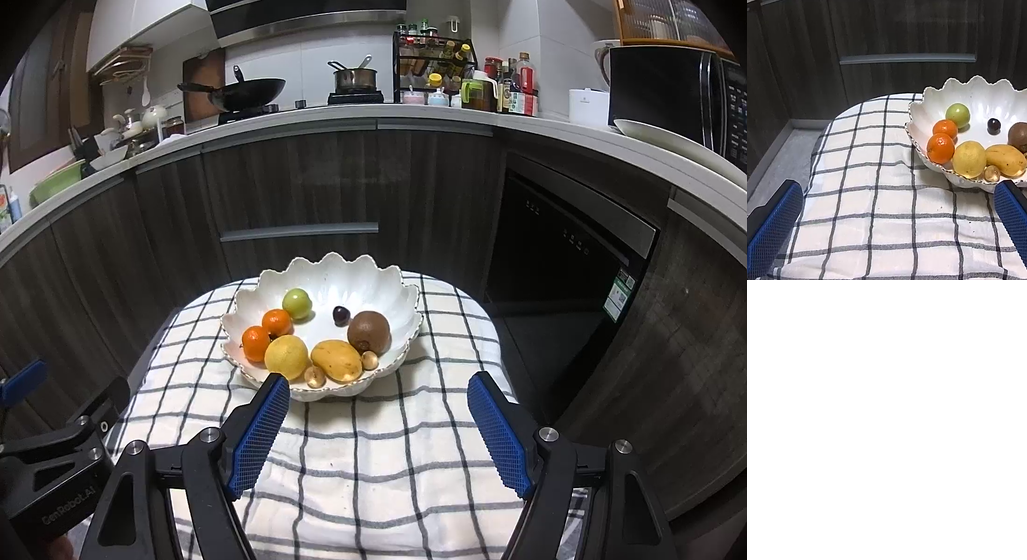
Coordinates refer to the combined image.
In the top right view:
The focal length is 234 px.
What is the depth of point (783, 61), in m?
1.031
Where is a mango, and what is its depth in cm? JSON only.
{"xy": [1006, 160], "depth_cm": 33.8}
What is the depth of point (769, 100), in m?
1.066
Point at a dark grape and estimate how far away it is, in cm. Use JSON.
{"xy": [993, 125], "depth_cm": 42.7}
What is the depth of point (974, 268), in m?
0.239
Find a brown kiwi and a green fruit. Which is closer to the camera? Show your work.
Brown kiwi: pixel (1023, 137), depth ≈ 35.5 cm
Green fruit: pixel (958, 114), depth ≈ 43.3 cm
Depths: 35.5 < 43.3
Closer: brown kiwi
